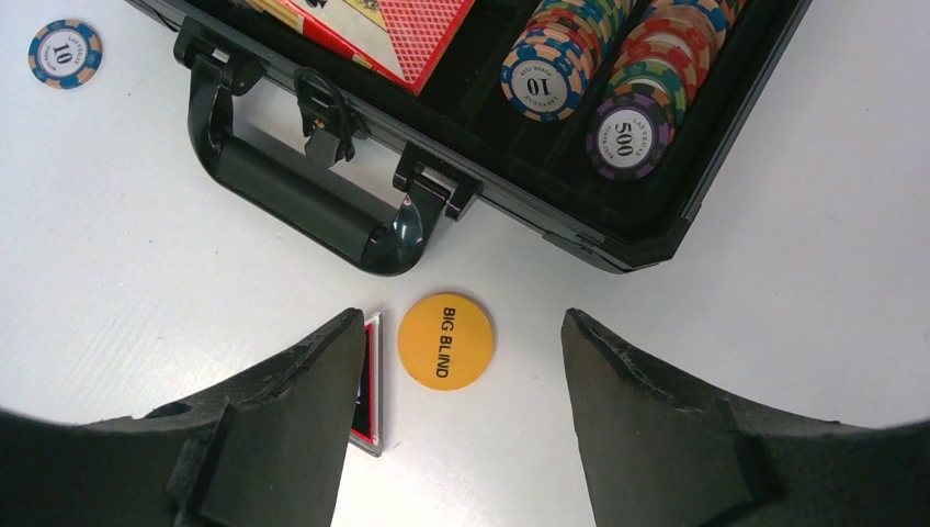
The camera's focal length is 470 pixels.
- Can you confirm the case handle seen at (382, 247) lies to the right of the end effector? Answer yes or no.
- no
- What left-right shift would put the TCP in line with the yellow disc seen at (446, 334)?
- 0.9 cm to the left
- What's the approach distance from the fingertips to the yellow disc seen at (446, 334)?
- approx. 4.0 cm
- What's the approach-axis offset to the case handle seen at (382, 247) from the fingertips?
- approx. 6.6 cm
